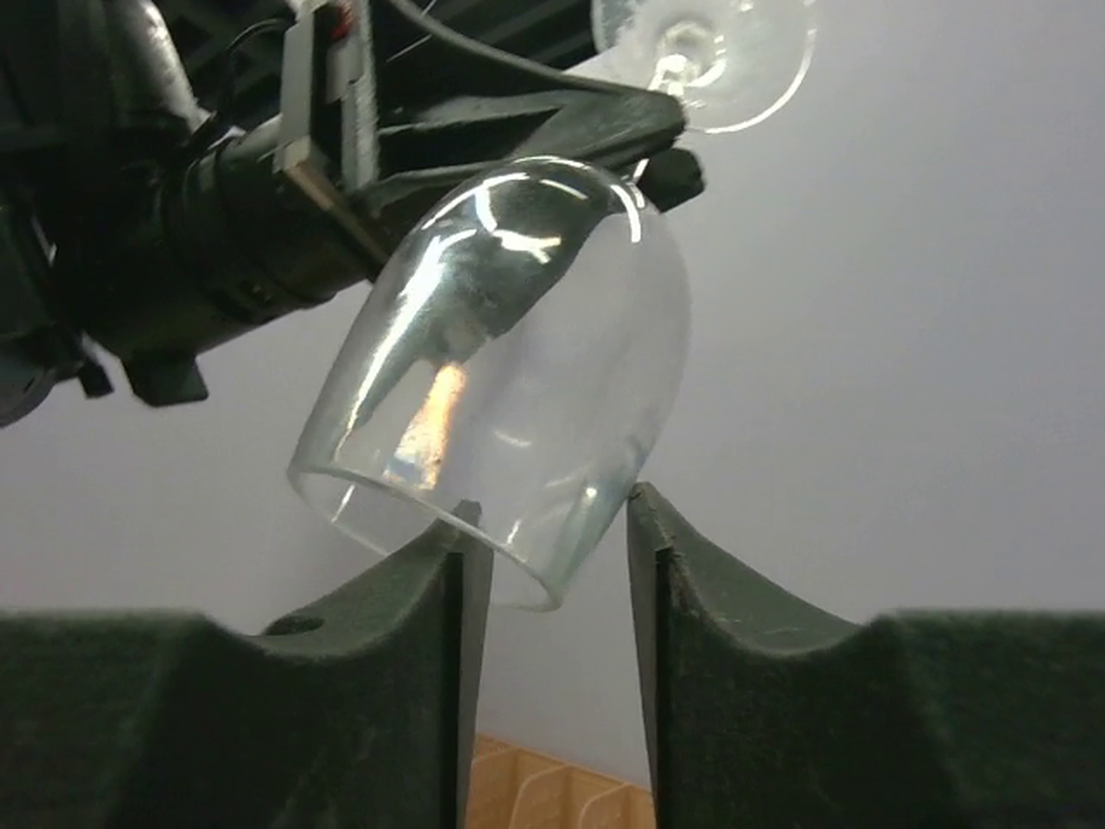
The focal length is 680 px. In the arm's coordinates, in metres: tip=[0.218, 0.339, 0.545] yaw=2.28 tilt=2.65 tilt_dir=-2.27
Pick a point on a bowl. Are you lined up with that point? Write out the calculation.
Bowl: at (518, 346)
Where the gripper would land, going straight down: (558, 495)
Offset right in the picture ≈ -0.012 m
Offset up in the picture ≈ -0.002 m
Picture right, in the arm's axes = (cos(yaw), sin(yaw)) = (cos(2.28), sin(2.28)) = (-0.651, 0.759)
Picture up, in the arm's axes = (-sin(yaw), cos(yaw)) = (-0.759, -0.651)
Move = offset right × picture right + offset up × picture up = -0.012 × (-0.651, 0.759) + (-0.002) × (-0.759, -0.651) = (0.009, -0.008) m
Target = tip + move = (0.218, 0.339) + (0.009, -0.008) = (0.227, 0.331) m
Length of the move = √(0.009² + (-0.008)²) = 0.012 m
Lined up (within 0.02 m)? 0.012 < 0.02, so yes
